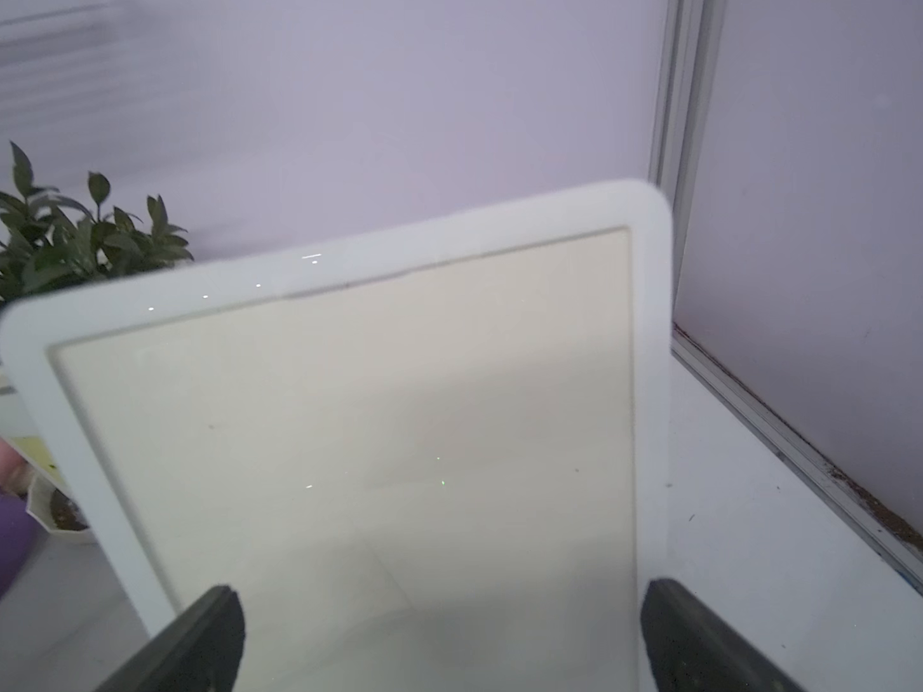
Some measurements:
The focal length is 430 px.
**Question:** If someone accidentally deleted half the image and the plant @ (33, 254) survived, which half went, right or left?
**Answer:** right

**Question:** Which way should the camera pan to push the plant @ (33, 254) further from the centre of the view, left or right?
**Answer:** right

